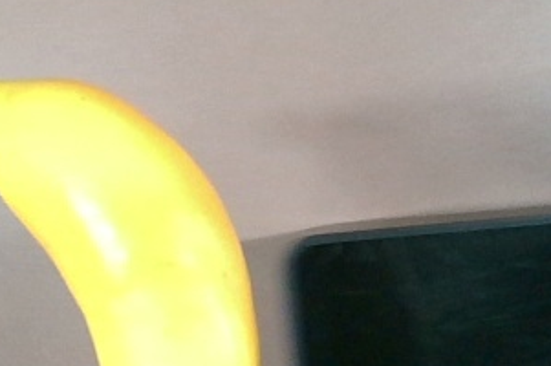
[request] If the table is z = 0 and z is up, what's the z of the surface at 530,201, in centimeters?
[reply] 0 centimetres
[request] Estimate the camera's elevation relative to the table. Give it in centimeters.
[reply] 39 centimetres
